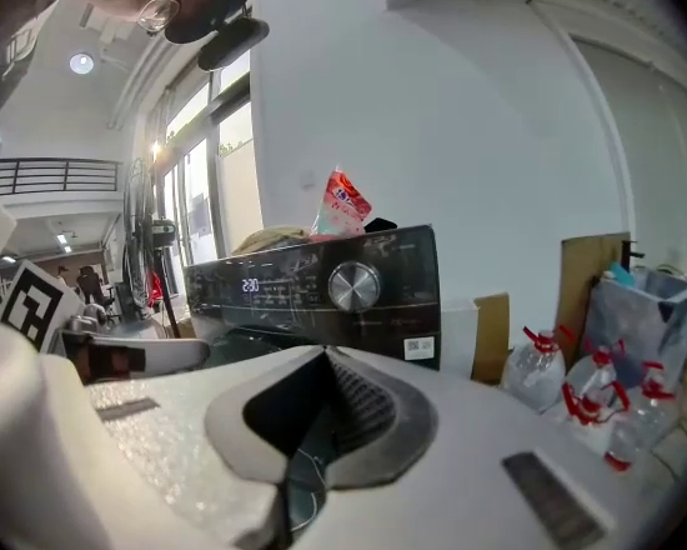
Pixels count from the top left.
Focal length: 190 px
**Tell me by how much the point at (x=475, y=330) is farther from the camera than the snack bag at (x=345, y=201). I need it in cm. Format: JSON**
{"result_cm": 16.3}

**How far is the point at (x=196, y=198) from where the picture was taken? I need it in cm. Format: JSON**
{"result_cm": 180.1}

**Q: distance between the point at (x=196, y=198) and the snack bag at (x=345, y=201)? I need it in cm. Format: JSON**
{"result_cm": 231.5}

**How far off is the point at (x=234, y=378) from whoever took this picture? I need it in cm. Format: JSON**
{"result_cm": 7.6}

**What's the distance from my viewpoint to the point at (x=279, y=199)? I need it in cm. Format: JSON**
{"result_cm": 108.9}

